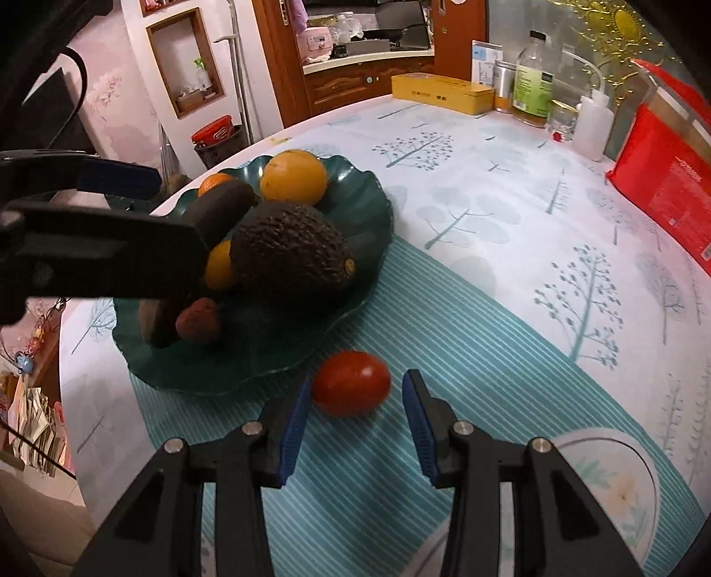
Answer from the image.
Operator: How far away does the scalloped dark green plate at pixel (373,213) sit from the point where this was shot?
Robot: I'd estimate 7.0 in.
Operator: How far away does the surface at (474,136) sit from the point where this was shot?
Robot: I'd estimate 11.4 in.
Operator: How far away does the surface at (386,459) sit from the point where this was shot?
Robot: I'd estimate 4.6 in.
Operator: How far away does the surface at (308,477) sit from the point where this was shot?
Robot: I'd estimate 4.5 in.
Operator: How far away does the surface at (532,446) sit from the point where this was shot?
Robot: I'd estimate 2.4 in.
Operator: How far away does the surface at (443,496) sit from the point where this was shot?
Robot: I'd estimate 4.0 in.
